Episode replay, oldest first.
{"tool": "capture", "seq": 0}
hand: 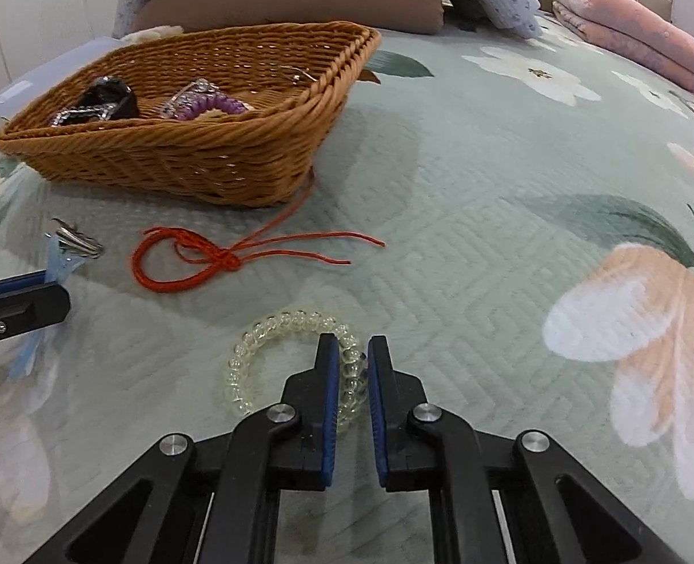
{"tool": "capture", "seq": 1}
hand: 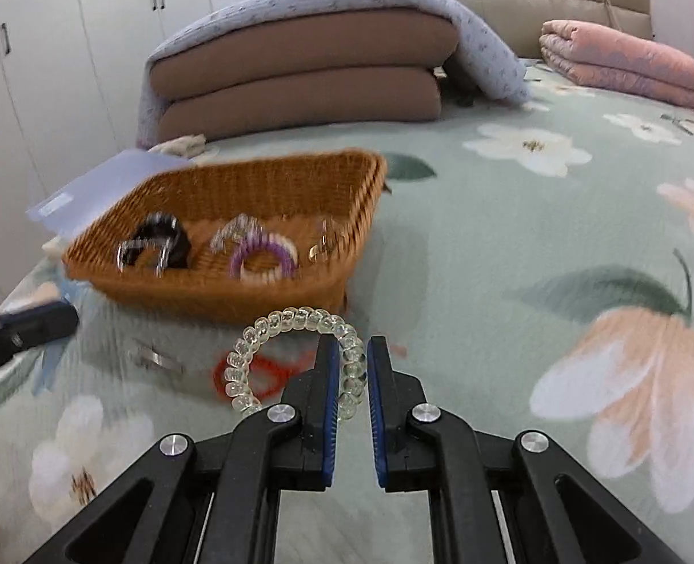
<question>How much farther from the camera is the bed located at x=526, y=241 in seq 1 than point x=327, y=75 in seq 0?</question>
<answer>14.1 cm</answer>
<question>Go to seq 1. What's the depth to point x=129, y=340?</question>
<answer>Approximately 25.5 cm</answer>
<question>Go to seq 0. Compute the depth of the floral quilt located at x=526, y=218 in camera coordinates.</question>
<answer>Approximately 17.6 cm</answer>
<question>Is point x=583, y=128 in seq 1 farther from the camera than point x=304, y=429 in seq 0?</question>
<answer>Yes</answer>
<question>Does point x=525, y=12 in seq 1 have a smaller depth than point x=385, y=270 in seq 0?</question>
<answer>No</answer>
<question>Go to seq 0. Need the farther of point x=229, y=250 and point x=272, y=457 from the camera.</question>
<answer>Point x=229, y=250</answer>
